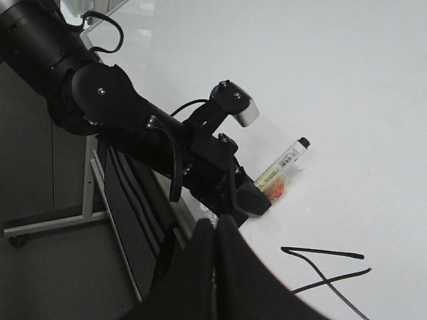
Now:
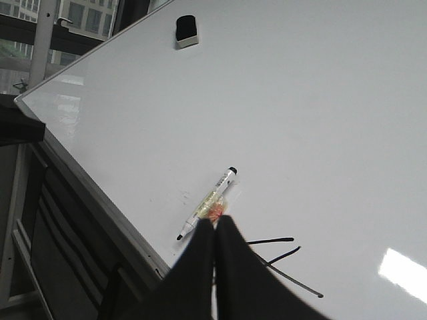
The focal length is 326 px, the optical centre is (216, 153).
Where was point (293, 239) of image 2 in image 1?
[363, 257]
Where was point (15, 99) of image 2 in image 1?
[80, 35]
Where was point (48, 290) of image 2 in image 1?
[118, 223]
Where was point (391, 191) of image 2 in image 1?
out of view
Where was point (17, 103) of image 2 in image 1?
[82, 39]
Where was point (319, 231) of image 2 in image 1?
[399, 253]
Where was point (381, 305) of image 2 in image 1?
out of view
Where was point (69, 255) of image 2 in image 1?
[132, 200]
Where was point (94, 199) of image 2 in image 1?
hidden
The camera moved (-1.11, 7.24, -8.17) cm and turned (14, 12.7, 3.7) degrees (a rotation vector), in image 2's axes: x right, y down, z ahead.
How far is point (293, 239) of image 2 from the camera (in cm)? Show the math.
Same point in image 1: (363, 257)
Lens distortion: small
With the camera's turn undone = (363, 257) rotated by (-14, -12.7, -3.7) degrees = (302, 334)
Shift in y = 334 - 239 = 95 px
Pixels from centre = 334 - 153 = 181 px
Depth = (focal length * move down - pixels from centre * move ahead) / shift = (326 * 7.24 - 181 * (-8.17)) / 95 = (2360.24 - (-1478.77)) / 95 = 3839.01 / 95 = 40.4 cm
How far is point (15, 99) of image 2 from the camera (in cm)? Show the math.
Same point in image 1: (80, 35)
Lens distortion: small
With the camera's turn undone = (80, 35) rotated by (-14, -12.7, -3.7) degrees = (-10, 122)
Shift in x = -10 - 15 = -25 px
Pixels from centre = -10 - 216 = -226 px
Depth = (focal length * move right - pixels from centre * move ahead) / shift = (326 * (-1.11) - (-226) * (-8.17)) / (-25) = (-361.86 - 1846.42) / (-25) = -2208.28 / (-25) = 88.3 cm
